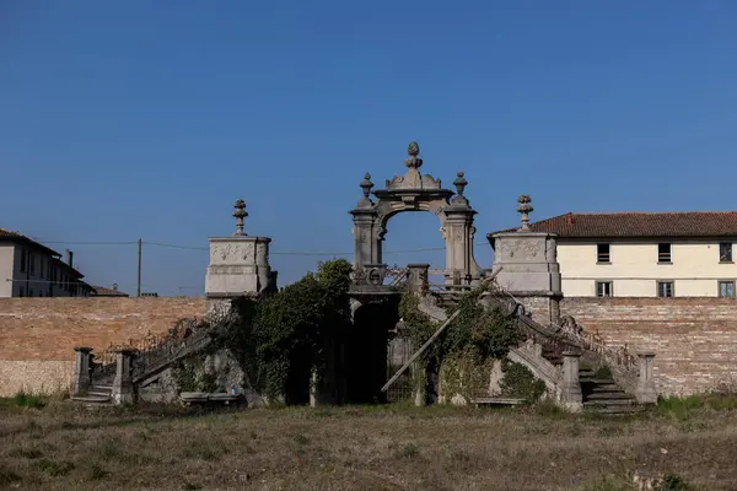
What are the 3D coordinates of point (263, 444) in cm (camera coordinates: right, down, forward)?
(-229, 435, 2275)

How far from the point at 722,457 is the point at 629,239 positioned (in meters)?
32.2

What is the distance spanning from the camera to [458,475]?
18.6 m

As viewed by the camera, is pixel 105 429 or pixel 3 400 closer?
pixel 105 429

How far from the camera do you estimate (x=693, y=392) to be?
114 ft

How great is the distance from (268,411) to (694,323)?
48.3 feet

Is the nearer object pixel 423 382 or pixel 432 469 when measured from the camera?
pixel 432 469

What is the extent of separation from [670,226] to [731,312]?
55.9 feet

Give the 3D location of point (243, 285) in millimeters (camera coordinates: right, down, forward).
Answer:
(-4327, 1386, 36219)

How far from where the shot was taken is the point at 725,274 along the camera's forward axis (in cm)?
5091

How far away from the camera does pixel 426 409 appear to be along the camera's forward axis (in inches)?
1254

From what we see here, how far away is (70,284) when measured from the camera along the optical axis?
61781mm

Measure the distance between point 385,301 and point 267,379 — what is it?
5192 mm

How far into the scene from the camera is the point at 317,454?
834 inches

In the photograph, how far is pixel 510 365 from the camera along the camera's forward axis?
102 feet

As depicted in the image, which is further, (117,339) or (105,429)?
(117,339)

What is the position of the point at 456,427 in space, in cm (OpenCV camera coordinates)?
(222, 461, 2636)

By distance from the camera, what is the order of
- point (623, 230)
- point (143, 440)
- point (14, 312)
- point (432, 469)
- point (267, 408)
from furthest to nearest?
point (623, 230) → point (14, 312) → point (267, 408) → point (143, 440) → point (432, 469)

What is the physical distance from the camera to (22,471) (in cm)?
1884

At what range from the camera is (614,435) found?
2400 centimetres

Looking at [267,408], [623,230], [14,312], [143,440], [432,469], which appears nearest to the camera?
[432,469]

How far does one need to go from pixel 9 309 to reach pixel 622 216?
30.2 metres

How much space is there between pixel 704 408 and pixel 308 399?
12.6m
